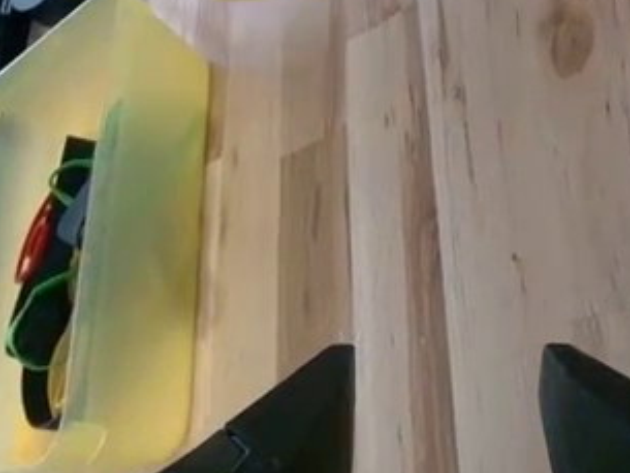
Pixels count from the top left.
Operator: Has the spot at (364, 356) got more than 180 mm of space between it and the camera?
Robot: Yep
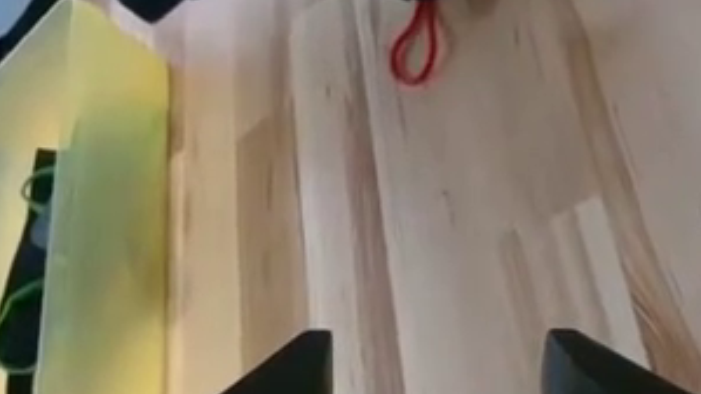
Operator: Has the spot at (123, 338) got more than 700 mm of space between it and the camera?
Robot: Nope
